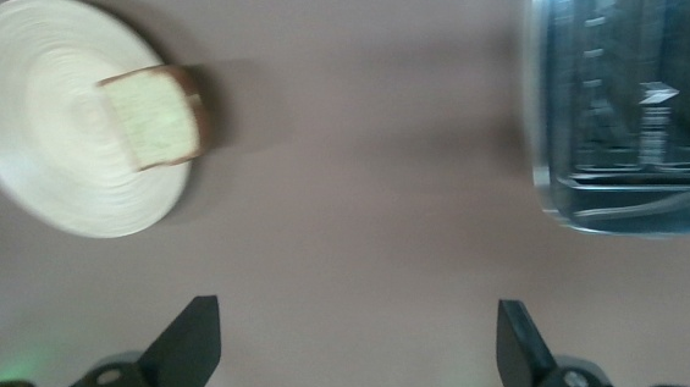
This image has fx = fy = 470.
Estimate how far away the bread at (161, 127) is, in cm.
55.2
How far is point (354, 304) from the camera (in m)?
0.62
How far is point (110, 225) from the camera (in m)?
0.63
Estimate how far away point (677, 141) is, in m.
0.32
